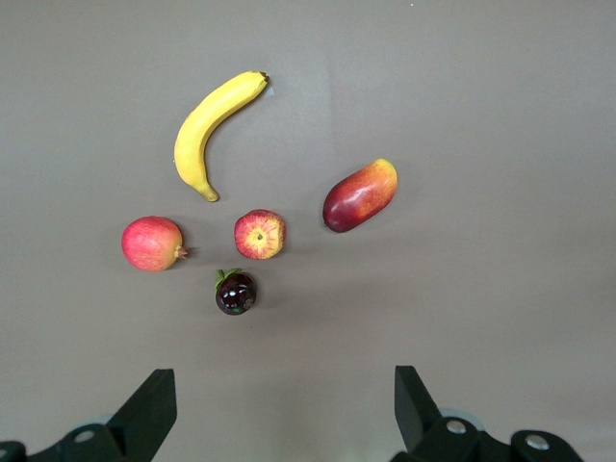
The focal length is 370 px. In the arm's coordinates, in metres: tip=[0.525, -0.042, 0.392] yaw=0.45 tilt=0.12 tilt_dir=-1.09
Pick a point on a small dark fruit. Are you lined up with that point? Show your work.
Small dark fruit: pixel (236, 288)
Where the gripper would land: (302, 223)
Gap right in the picture ≈ -0.095 m
Gap up in the picture ≈ -0.083 m
Picture right, in the arm's axes = (cos(yaw), sin(yaw)) = (cos(0.45), sin(0.45)) = (0.900, 0.435)
Picture up, in the arm's axes = (-sin(yaw), cos(yaw)) = (-0.435, 0.900)
Move = gap right × picture right + gap up × picture up = -0.095 × (0.900, 0.435) + (-0.083) × (-0.435, 0.900) = (-0.049, -0.116) m
New position = tip + move = (0.525, -0.042) + (-0.049, -0.116) = (0.476, -0.158) m
Length of the move = √((-0.049)² + (-0.116)²) = 0.126 m
Lined up (within 0.02 m)? 0.126 ≥ 0.02, so no
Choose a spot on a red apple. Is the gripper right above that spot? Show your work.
Red apple: pixel (260, 230)
Where the gripper would land: (302, 223)
Gap right in the picture ≈ -0.055 m
Gap up in the picture ≈ 0.001 m
Picture right, in the arm's axes = (cos(yaw), sin(yaw)) = (cos(0.45), sin(0.45)) = (0.900, 0.435)
Picture up, in the arm's axes = (-sin(yaw), cos(yaw)) = (-0.435, 0.900)
Move = gap right × picture right + gap up × picture up = -0.055 × (0.900, 0.435) + 0.001 × (-0.435, 0.900) = (-0.050, -0.023) m
New position = tip + move = (0.525, -0.042) + (-0.050, -0.023) = (0.475, -0.065) m
Length of the move = √((-0.050)² + (-0.023)²) = 0.055 m
Lined up (within 0.02 m)? 0.055 ≥ 0.02, so no
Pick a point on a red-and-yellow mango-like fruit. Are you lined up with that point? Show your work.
Red-and-yellow mango-like fruit: pixel (364, 192)
Where the gripper would land: (302, 223)
Gap right in the picture ≈ 0.083 m
Gap up in the picture ≈ 0.048 m
Picture right, in the arm's axes = (cos(yaw), sin(yaw)) = (cos(0.45), sin(0.45)) = (0.900, 0.435)
Picture up, in the arm's axes = (-sin(yaw), cos(yaw)) = (-0.435, 0.900)
Move = gap right × picture right + gap up × picture up = 0.083 × (0.900, 0.435) + 0.048 × (-0.435, 0.900) = (0.054, 0.079) m
New position = tip + move = (0.525, -0.042) + (0.054, 0.079) = (0.579, 0.037) m
Length of the move = √(0.054² + 0.079²) = 0.096 m
Lined up (within 0.02 m)? 0.096 ≥ 0.02, so no
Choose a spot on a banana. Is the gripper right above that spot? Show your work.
Banana: pixel (244, 87)
Where the gripper would land: (302, 223)
Gap right in the picture ≈ -0.070 m
Gap up in the picture ≈ 0.186 m
Picture right, in the arm's axes = (cos(yaw), sin(yaw)) = (cos(0.45), sin(0.45)) = (0.900, 0.435)
Picture up, in the arm's axes = (-sin(yaw), cos(yaw)) = (-0.435, 0.900)
Move = gap right × picture right + gap up × picture up = -0.070 × (0.900, 0.435) + 0.186 × (-0.435, 0.900) = (-0.144, 0.137) m
New position = tip + move = (0.525, -0.042) + (-0.144, 0.137) = (0.381, 0.095) m
Length of the move = √((-0.144)² + 0.137²) = 0.199 m
Lined up (within 0.02 m)? 0.199 ≥ 0.02, so no
